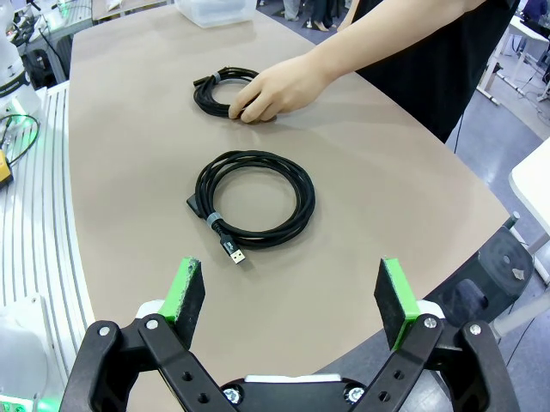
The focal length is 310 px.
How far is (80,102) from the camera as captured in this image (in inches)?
20.79

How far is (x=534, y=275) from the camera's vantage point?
1.34m

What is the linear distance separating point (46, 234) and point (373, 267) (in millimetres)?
601

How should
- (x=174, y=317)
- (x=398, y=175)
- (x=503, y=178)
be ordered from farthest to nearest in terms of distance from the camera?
(x=503, y=178)
(x=398, y=175)
(x=174, y=317)

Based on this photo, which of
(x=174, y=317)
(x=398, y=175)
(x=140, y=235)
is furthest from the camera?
(x=398, y=175)

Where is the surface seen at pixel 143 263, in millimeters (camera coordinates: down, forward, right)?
(57, 337, -155)

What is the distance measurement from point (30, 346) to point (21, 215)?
0.33m

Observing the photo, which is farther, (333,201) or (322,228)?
(333,201)

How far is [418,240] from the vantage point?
37.7 centimetres

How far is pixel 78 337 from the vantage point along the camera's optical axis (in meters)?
0.40

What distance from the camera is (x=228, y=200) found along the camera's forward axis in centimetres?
39.8

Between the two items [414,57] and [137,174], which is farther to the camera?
[414,57]

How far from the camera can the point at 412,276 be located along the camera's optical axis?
0.35 meters

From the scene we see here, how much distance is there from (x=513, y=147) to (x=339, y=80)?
7.857 feet

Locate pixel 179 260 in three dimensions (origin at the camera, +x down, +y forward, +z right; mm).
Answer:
(53, 342, -112)

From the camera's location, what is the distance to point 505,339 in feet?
3.67

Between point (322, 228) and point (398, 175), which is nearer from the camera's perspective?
point (322, 228)

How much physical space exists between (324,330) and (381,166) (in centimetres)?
26.9

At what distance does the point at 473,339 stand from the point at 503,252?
1.14 meters

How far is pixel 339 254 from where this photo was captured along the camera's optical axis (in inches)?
14.18

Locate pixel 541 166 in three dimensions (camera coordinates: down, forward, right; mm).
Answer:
(-113, 519, 613)

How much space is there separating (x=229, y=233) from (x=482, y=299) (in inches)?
51.69

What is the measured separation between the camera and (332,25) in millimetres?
3071
